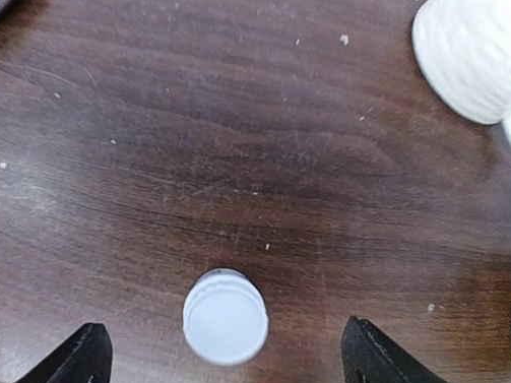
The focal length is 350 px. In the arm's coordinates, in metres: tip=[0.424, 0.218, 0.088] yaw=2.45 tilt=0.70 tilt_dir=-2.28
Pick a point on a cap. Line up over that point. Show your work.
Cap: pixel (224, 313)
Where the gripper would land: (226, 333)
Gap right in the picture ≈ -0.001 m
Gap up in the picture ≈ 0.007 m
Picture right, in the arm's axes = (cos(yaw), sin(yaw)) = (cos(2.45), sin(2.45)) = (-0.770, 0.638)
Picture up, in the arm's axes = (-sin(yaw), cos(yaw)) = (-0.638, -0.770)
Move = gap right · picture right + gap up · picture up = -0.001 · (-0.770, 0.638) + 0.007 · (-0.638, -0.770) = (-0.004, -0.006) m
Goal = tip + move = (0.424, 0.218) + (-0.004, -0.006) = (0.420, 0.212) m
Length of the move = √((-0.004)² + (-0.006)²) = 0.007 m
Lined up before the move (within 0.02 m)? 0.007 < 0.02, so yes
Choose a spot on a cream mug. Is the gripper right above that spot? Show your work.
Cream mug: pixel (476, 29)
Where the gripper would land: (226, 333)
Gap right in the picture ≈ 0.139 m
Gap up in the picture ≈ 0.130 m
Picture right, in the arm's axes = (cos(yaw), sin(yaw)) = (cos(2.45), sin(2.45)) = (-0.770, 0.638)
Picture up, in the arm's axes = (-sin(yaw), cos(yaw)) = (-0.638, -0.770)
Move = gap right · picture right + gap up · picture up = 0.139 · (-0.770, 0.638) + 0.130 · (-0.638, -0.770) = (-0.190, -0.011) m
Goal = tip + move = (0.424, 0.218) + (-0.190, -0.011) = (0.234, 0.207) m
Length of the move = √((-0.190)² + (-0.011)²) = 0.190 m
Lined up (within 0.02 m)? 0.190 ≥ 0.02, so no
